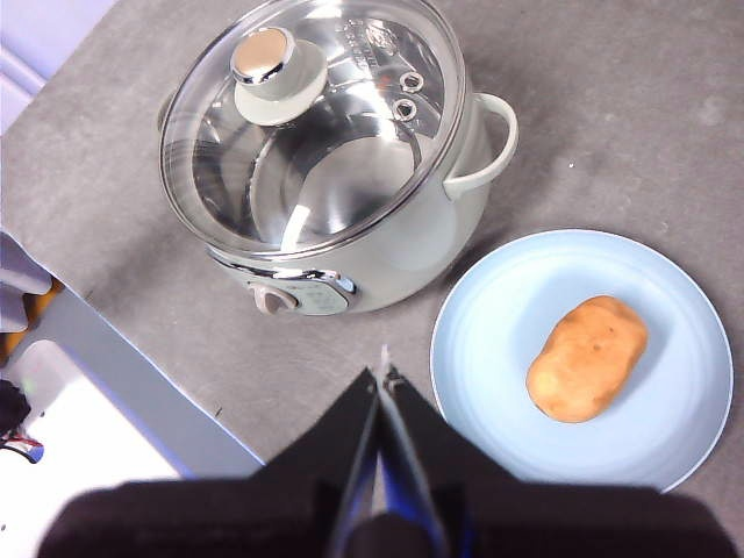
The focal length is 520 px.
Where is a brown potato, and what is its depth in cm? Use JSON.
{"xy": [593, 349], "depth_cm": 34.1}
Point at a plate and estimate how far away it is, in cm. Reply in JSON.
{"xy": [659, 429], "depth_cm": 35.9}
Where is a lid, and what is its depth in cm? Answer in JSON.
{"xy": [310, 74], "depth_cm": 35.5}
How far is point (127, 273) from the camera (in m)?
0.566
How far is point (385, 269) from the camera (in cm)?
37.8
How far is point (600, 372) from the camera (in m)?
0.337
